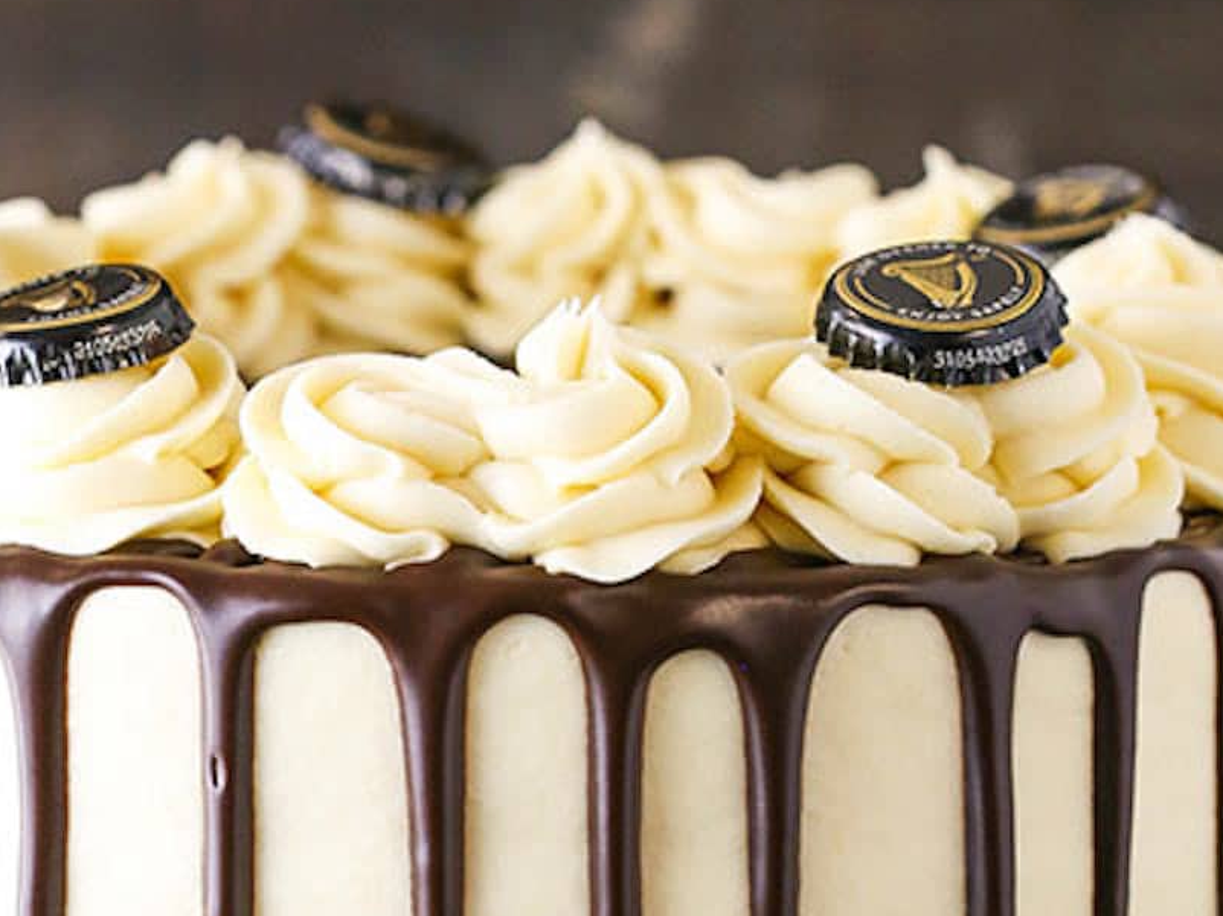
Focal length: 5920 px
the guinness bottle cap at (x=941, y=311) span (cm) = 3
